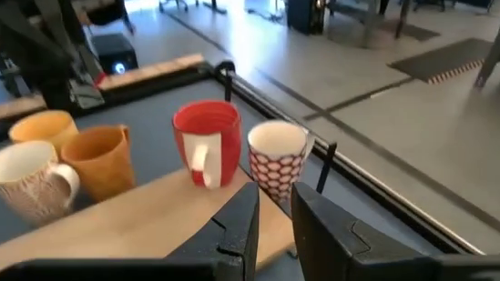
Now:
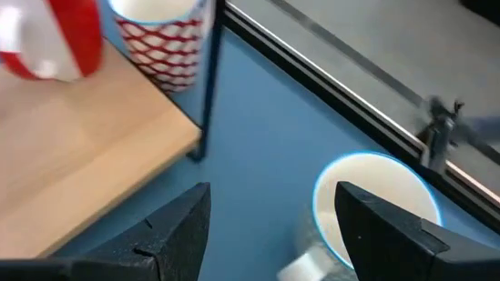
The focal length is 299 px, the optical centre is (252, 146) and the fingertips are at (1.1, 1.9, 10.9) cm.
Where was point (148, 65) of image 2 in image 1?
[265, 182]
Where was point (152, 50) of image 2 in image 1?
[270, 172]
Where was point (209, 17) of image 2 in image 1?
[308, 152]
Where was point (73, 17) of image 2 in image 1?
[228, 151]
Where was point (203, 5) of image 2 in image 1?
[307, 144]
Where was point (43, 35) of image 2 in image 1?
[211, 158]
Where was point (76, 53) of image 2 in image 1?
[222, 171]
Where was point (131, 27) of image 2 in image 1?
[261, 157]
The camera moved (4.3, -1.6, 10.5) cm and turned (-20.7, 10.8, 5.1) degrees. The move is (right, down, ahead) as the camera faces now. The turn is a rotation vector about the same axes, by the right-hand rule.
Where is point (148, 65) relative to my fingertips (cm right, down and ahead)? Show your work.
In image 1: (265, 182)
Lens distortion: small
Without the rotation = (265, 182) rotated by (20.7, -10.8, -5.1) degrees = (206, 73)
Parallax in x = 206 - 148 = 58 px
Pixels from centre = 206 - 252 = -46 px
Depth = (focal length * move right - pixels from centre * move ahead) / parallax = (299 * 4.3 - (-46) * 10.5) / 58 = (1285.7 - (-483)) / 58 = 1768.7 / 58 = 30.5 cm
Right of the camera = (x - centre x) * depth / focal length = (148 - 252) * 30.5 / 299 = -10.6 cm
Down from the camera = (y - centre y) * depth / focal length = (65 - 146) * 30.5 / 299 = -8.3 cm
Offset = (right, down, depth) - fingertips = (-10.6, -8.3, 30.5) - (1.1, 1.9, 10.9) = (-11.7, -10.2, 19.6) cm
Between the fingers? no
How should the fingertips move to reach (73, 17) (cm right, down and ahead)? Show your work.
In image 1: (228, 151)
Lens distortion: small
Without the rotation = (228, 151) rotated by (20.7, -10.8, -5.1) degrees = (161, 42)
Parallax in x = 161 - 73 = 88 px
Pixels from centre = 161 - 252 = -91 px
Depth = (focal length * move right - pixels from centre * move ahead) / parallax = (299 * 4.3 - (-91) * 10.5) / 88 = (1285.7 - (-955.5)) / 88 = 2241.2 / 88 = 25.5 cm
Right of the camera ~ -15.5 cm
Down from the camera ~ -11.2 cm
Offset = (right, down, depth) - fingertips = (-15.5, -11.2, 25.5) - (1.1, 1.9, 10.9) = (-16.6, -13.1, 14.6) cm
Between the fingers? no
